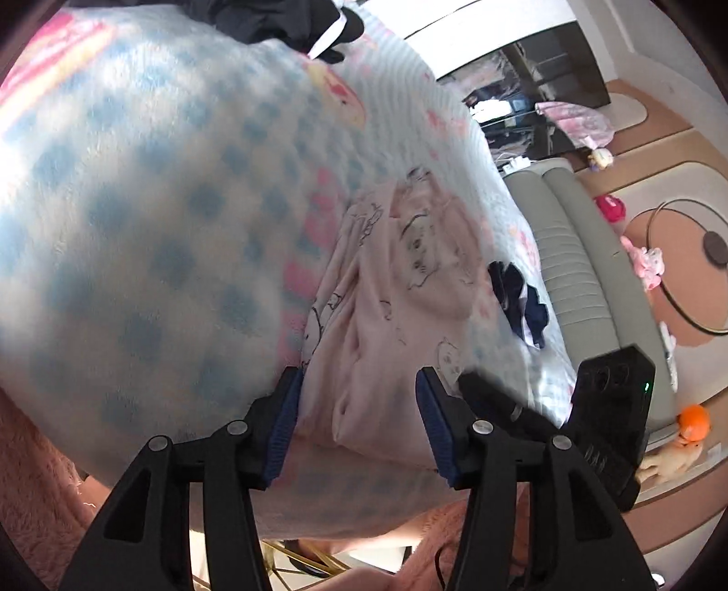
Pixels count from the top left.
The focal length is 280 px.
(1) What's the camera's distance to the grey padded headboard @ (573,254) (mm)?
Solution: Approximately 961 millimeters.
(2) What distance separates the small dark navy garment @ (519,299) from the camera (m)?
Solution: Approximately 0.534 meters.
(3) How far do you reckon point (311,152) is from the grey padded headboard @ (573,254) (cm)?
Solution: Approximately 126.2 centimeters.
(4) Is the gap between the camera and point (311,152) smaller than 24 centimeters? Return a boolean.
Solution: True
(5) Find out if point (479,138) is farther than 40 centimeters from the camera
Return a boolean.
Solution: True
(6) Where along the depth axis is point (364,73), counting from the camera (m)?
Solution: Approximately 0.418 meters.
